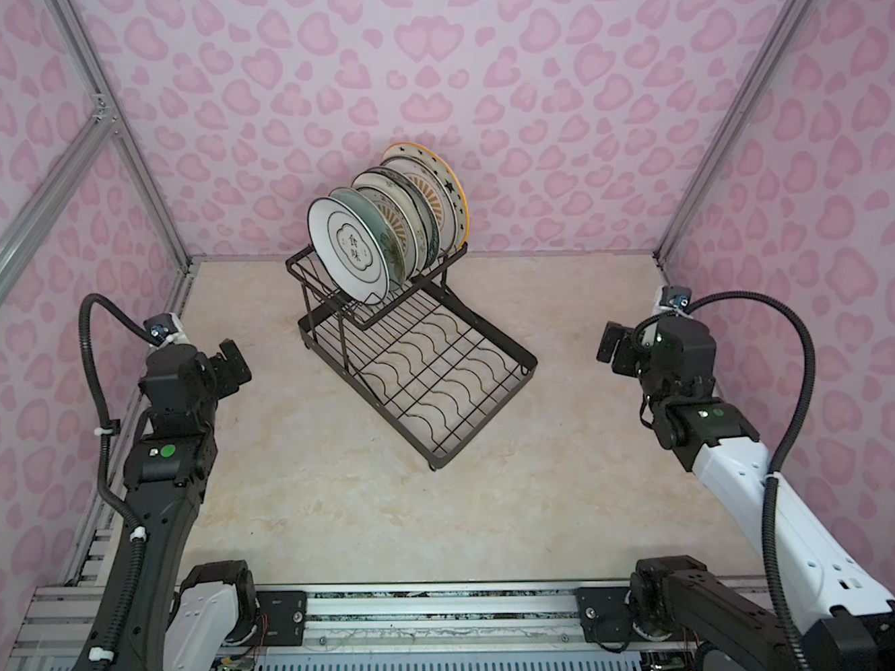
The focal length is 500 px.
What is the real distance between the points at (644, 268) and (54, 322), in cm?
123.1
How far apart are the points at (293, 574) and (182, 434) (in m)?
0.36
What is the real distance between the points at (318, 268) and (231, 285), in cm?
38.9
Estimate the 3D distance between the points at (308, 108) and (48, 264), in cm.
53.1
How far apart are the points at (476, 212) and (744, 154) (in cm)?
53.8
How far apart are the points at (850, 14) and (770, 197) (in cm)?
29.5
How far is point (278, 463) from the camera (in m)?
0.92
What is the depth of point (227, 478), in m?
0.89
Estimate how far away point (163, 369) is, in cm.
56.2
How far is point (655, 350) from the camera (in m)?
0.63
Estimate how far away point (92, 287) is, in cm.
93.4
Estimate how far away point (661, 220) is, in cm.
119.6
